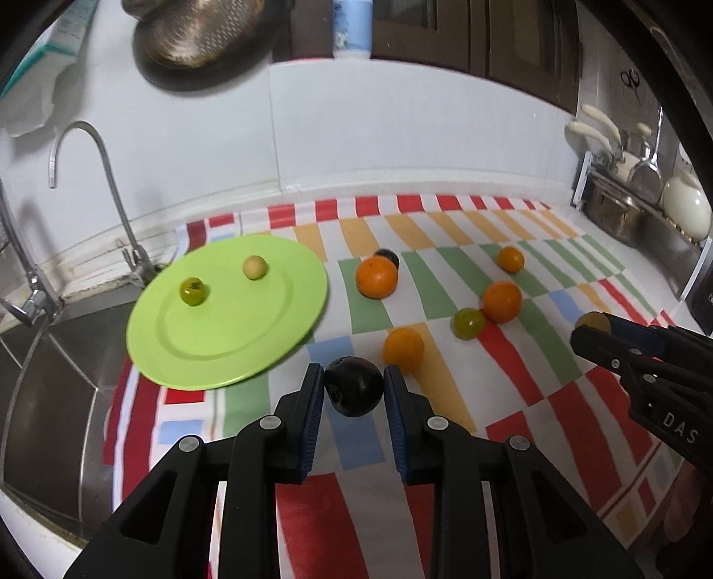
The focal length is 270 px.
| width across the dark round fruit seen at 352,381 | 1 inch |
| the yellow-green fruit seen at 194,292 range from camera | 10 inches |
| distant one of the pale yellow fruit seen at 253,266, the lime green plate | the pale yellow fruit |
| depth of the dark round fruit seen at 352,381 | 5 inches |
